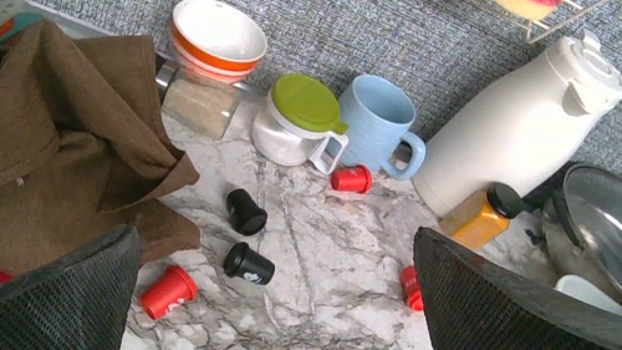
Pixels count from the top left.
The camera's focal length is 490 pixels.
would sliding the brown cloth at pixel (60,153) to the right take it further from the gripper? Reply YES or NO. NO.
When the red coffee capsule at pixel (176,287) is moved to the brown cloth at pixel (60,153), does it go right or left in the photo? Left.
vertically in the picture, does the red coffee capsule at pixel (176,287) go down or up to reach the brown cloth at pixel (60,153)? Up.
If the camera-carrying gripper advances 400 millimetres, do the fingertips stop short of the point even with the brown cloth at pixel (60,153)? Reply YES or NO. NO.
Hey, if I nudge the gripper 180 millimetres forward, are the fingertips going to end up short of the red coffee capsule at pixel (176,287)? Reply YES or NO. NO.
